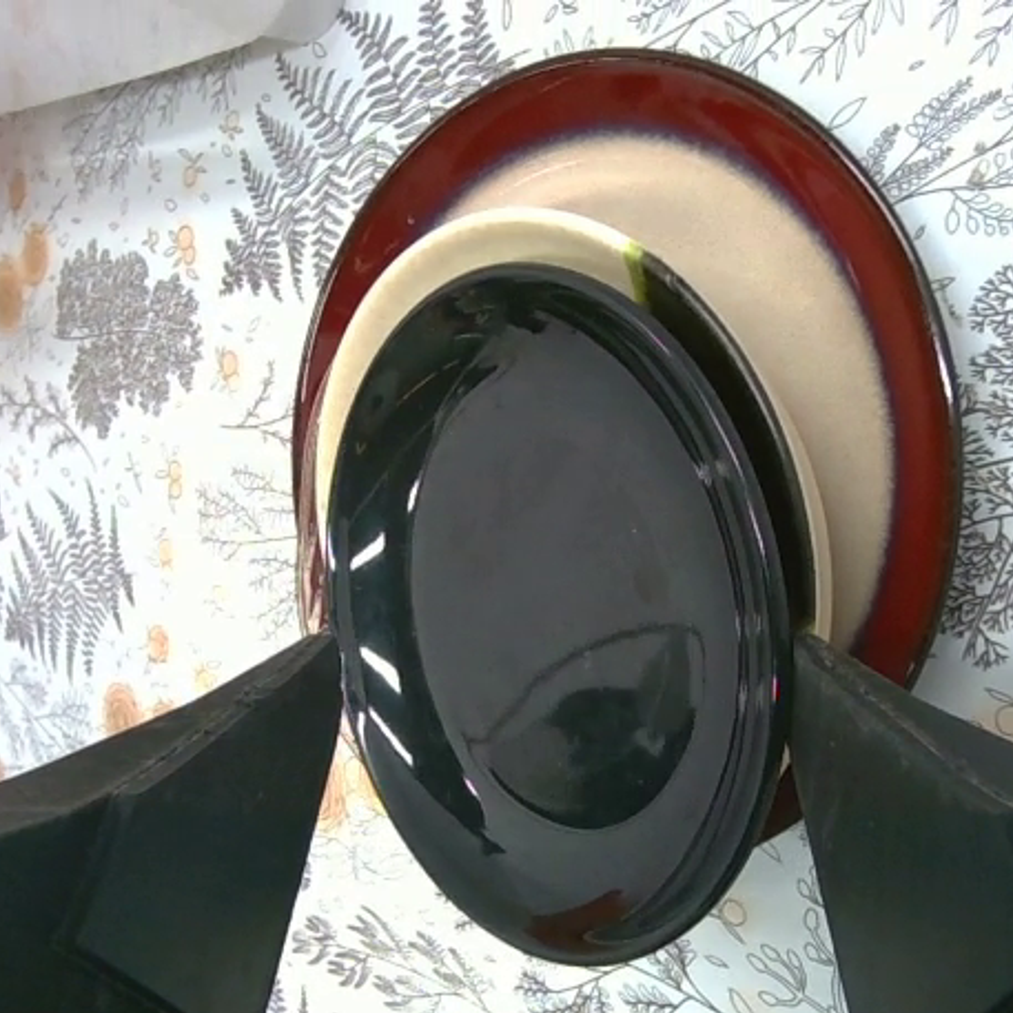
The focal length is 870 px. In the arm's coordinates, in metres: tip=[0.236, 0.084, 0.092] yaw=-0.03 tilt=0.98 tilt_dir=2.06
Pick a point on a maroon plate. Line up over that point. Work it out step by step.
Maroon plate: pixel (628, 89)
Where the gripper would land: (648, 631)
Error right in the image ≈ -0.027 m
Error up in the image ≈ 0.122 m
Image right, in the arm's axes = (cos(yaw), sin(yaw)) = (cos(-0.03), sin(-0.03)) = (1.000, -0.030)
Image up, in the arm's axes = (-sin(yaw), cos(yaw)) = (0.030, 1.000)
Move = error right × image right + error up × image up = -0.027 × (1.000, -0.030) + 0.122 × (0.030, 1.000) = (-0.023, 0.123) m
New position = tip + move = (0.236, 0.084) + (-0.023, 0.123) = (0.213, 0.207) m
Distance to move = √((-0.023)² + 0.123²) = 0.125 m
Already lined up (within 0.02 m)? 0.125 ≥ 0.02, so no
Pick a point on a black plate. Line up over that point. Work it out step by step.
Black plate: pixel (559, 610)
Where the gripper would land: (648, 631)
Error right in the image ≈ -0.024 m
Error up in the image ≈ 0.001 m
Image right, in the arm's axes = (cos(yaw), sin(yaw)) = (cos(-0.03), sin(-0.03)) = (1.000, -0.030)
Image up, in the arm's axes = (-sin(yaw), cos(yaw)) = (0.030, 1.000)
Move = error right × image right + error up × image up = -0.024 × (1.000, -0.030) + 0.001 × (0.030, 1.000) = (-0.024, 0.002) m
New position = tip + move = (0.236, 0.084) + (-0.024, 0.002) = (0.212, 0.086) m
Distance to move = √((-0.024)² + 0.002²) = 0.024 m
Already lined up (within 0.02 m)? 0.024 ≥ 0.02, so no
